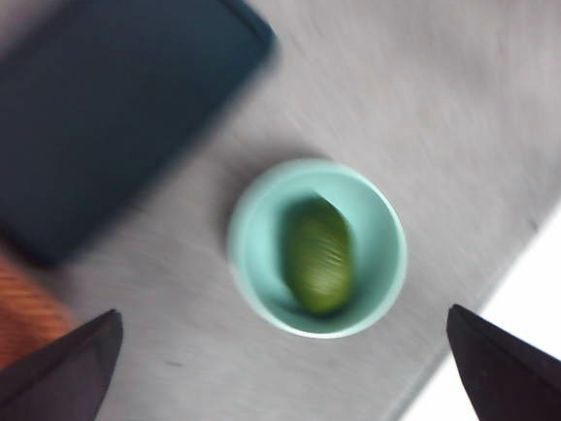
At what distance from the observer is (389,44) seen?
0.38 meters

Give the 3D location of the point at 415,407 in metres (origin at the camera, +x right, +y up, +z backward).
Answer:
(0.107, -0.157, -0.348)

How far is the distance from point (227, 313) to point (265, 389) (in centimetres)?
6.5

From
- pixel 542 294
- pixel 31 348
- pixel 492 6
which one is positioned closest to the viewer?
pixel 31 348

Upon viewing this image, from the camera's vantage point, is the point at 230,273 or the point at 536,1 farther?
the point at 536,1

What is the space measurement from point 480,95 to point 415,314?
0.20 metres

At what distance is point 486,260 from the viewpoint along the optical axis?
1.206ft

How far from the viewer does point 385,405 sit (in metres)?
0.35

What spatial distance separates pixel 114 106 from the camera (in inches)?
13.99

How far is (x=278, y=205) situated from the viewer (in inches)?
13.42

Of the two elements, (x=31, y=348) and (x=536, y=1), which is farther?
(x=536, y=1)

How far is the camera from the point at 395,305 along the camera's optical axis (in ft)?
1.17

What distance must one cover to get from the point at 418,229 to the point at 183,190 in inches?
7.73

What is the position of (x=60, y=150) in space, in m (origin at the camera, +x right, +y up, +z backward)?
(-0.171, 0.047, -0.348)

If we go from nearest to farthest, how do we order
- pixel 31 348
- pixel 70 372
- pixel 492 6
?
pixel 70 372 → pixel 31 348 → pixel 492 6

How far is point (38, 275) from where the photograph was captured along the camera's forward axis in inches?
13.29

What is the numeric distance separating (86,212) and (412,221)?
261 mm

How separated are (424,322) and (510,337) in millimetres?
273

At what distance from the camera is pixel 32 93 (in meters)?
0.35

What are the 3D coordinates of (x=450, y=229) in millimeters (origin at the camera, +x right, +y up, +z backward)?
(143, -16, -369)

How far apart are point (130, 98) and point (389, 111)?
21.5 cm

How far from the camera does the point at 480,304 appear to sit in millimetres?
363
